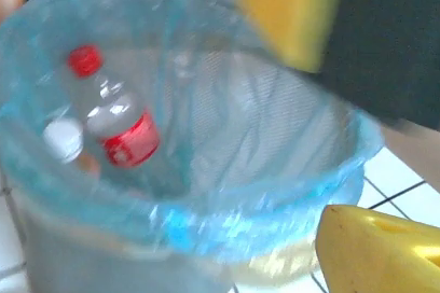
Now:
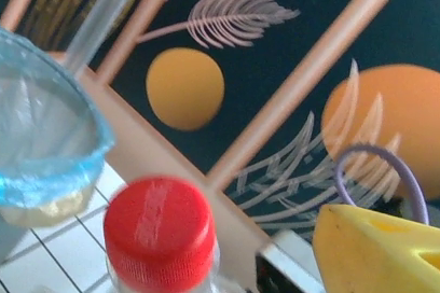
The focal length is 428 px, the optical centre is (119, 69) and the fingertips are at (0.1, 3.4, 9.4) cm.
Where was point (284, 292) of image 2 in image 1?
out of view
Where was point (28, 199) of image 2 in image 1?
[227, 250]
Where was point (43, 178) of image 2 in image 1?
[252, 215]
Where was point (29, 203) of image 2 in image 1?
[229, 255]
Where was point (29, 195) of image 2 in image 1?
[227, 244]
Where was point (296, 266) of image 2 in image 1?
out of view
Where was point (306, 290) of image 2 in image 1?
out of view
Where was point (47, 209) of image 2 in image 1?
[263, 265]
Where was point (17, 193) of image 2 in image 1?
[209, 239]
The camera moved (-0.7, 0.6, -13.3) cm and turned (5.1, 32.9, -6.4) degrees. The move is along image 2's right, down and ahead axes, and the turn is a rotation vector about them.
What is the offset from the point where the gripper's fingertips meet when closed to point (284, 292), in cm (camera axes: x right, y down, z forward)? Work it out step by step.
Match in image 1: out of view, so can't triangulate
Depth ≈ 22.4 cm
Right of the camera = (x - centre x) · depth / focal length = (284 - 119) · 22.4 / 428 = 8.6 cm
Down from the camera = (y - centre y) · depth / focal length = (292 - 69) · 22.4 / 428 = 11.7 cm
From the fingertips = (right, down, depth) - fingertips = (8.6, 11.7, 22.4) - (0.1, 3.4, 9.4) = (8.5, 8.3, 13.0) cm
Between the fingers? no
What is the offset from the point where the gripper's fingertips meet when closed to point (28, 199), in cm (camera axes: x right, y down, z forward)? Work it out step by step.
Match in image 1: (227, 250)
Lens distortion: small
With the camera's turn undone = (227, 250) rotated by (-5.1, -32.9, 6.4) degrees = (-52, 303)
Disparity in y = 303 - 199 = 104 px
Pixels from centre = 303 - 69 = 234 px
Depth = (focal length · move down - pixels from centre · move ahead) / disparity = (428 · 0.6 - 234 · (-13.3)) / 104 = (256.8 - (-3112.2)) / 104 = 3369 / 104 = 32.4 cm
Right of the camera = (x - centre x) · depth / focal length = (28 - 119) · 32.4 / 428 = -6.9 cm
Down from the camera = (y - centre y) · depth / focal length = (199 - 69) · 32.4 / 428 = 9.8 cm
From the fingertips = (right, down, depth) - fingertips = (-6.9, 9.8, 32.4) - (0.1, 3.4, 9.4) = (-7.0, 6.4, 23.0) cm
Between the fingers? no
